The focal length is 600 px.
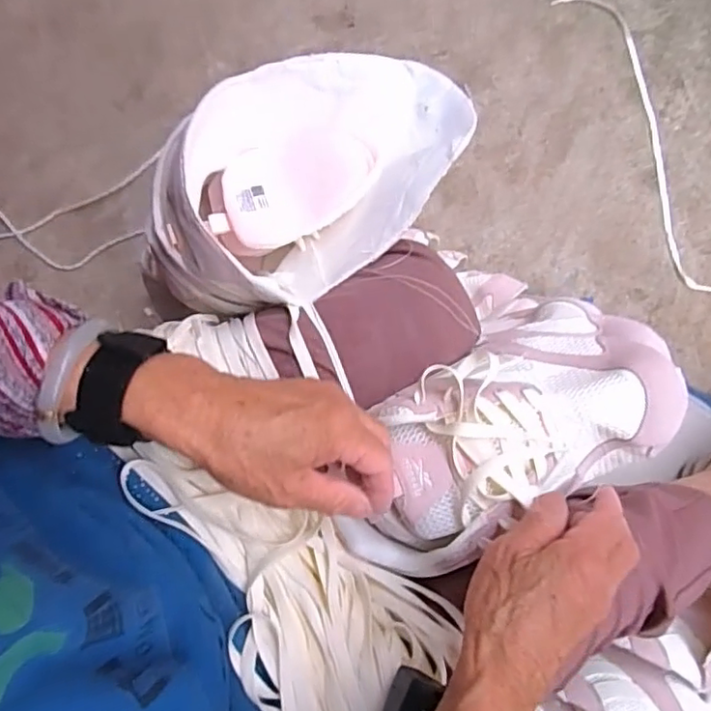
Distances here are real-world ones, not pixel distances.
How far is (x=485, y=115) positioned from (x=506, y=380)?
0.634 m

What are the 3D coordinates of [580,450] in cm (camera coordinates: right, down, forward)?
(15.0, 6.3, 39.1)

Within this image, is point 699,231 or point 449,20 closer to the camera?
point 699,231

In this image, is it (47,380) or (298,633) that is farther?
(298,633)

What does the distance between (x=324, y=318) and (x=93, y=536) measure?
19.0 cm

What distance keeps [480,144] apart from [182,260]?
580 millimetres

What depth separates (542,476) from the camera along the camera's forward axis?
371mm

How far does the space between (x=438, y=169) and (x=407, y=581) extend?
0.286 metres

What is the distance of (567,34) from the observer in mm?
944

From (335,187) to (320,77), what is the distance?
0.278ft

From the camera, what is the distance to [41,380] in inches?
11.51

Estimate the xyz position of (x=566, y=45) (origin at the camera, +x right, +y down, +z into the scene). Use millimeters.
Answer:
(334, -487, 935)

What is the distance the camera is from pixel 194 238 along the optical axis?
42.1 cm

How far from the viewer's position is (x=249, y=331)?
1.363ft

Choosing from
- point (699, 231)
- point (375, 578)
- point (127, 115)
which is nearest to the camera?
point (375, 578)

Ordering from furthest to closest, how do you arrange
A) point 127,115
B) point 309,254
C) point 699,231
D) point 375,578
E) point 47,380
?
point 127,115, point 699,231, point 309,254, point 375,578, point 47,380

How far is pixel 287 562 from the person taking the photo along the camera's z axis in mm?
390

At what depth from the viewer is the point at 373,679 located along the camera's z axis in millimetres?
363

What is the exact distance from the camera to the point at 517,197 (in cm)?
86.3

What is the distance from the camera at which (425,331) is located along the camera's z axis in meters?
0.407

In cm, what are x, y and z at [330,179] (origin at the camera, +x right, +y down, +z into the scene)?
(-1.7, -13.5, 46.8)

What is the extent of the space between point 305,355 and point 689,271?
26.28 inches

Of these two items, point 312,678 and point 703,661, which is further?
point 703,661
